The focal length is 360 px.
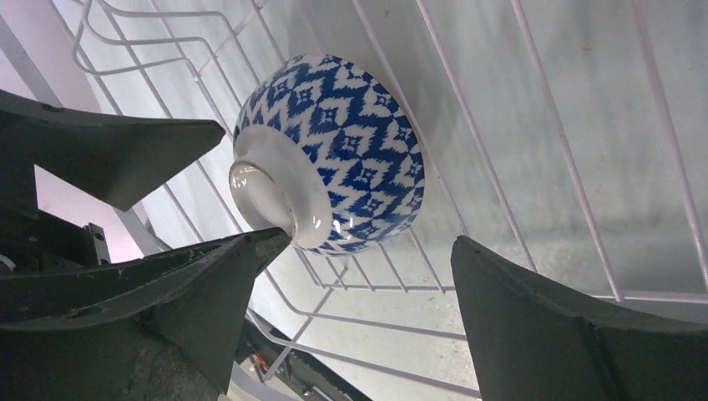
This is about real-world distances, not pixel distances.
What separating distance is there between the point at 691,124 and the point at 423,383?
26.7cm

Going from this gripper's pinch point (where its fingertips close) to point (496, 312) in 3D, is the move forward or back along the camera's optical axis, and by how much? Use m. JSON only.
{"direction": "back", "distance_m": 0.047}

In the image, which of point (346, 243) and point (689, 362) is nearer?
point (689, 362)

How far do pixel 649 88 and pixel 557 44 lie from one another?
0.037 m

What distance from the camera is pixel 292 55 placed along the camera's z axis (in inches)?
9.12

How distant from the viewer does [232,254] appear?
0.385 feet

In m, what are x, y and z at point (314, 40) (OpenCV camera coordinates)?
(-0.026, -0.096, 0.215)

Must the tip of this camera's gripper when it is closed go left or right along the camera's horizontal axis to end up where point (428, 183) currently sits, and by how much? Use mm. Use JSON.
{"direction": "right", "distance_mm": 44}

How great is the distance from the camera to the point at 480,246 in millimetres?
124

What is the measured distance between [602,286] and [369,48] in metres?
0.172

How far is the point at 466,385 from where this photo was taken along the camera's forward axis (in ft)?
0.954

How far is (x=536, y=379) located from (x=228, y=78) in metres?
0.286

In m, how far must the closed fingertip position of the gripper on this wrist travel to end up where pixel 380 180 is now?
0.031

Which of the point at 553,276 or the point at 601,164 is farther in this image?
the point at 553,276

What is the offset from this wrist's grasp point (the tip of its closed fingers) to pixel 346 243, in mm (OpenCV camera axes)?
(-4, 4, 28)

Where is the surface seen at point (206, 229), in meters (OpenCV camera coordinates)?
(-0.200, 0.038, 0.477)

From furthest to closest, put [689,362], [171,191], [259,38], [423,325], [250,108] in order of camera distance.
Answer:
1. [171,191]
2. [423,325]
3. [259,38]
4. [250,108]
5. [689,362]

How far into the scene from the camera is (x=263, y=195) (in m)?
0.176

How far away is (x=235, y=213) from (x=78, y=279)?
0.285m

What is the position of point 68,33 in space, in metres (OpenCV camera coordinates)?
(-0.401, -0.231, 0.494)

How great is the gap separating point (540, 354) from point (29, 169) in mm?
224

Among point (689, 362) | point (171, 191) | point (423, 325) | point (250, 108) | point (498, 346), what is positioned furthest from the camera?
point (171, 191)

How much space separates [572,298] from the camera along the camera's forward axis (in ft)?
0.270

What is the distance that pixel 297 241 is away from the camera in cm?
18.2

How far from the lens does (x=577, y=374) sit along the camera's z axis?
0.215 feet

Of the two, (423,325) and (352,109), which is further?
(423,325)

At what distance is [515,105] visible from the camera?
0.535 ft
